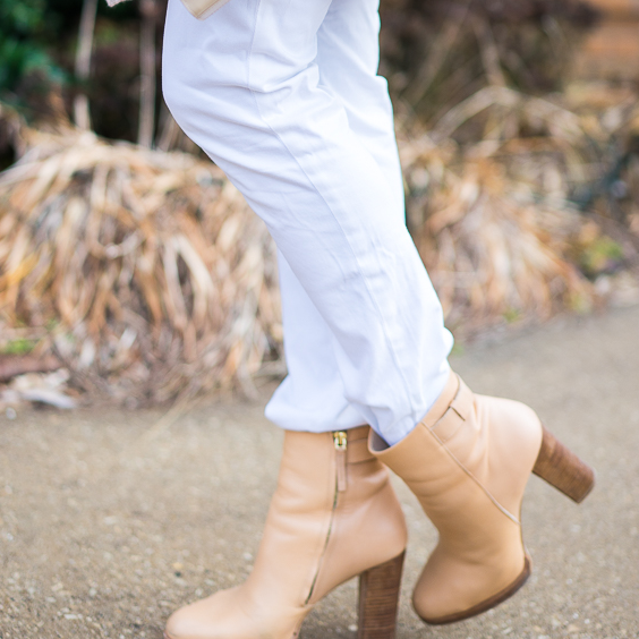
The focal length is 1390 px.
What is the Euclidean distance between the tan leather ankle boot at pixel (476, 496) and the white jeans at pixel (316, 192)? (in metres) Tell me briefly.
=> About 0.32 m apart.
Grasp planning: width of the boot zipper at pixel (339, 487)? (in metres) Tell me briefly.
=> Around 0.01 m, I'd say.
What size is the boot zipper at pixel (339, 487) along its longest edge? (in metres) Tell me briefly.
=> Best guess, 0.16 m.
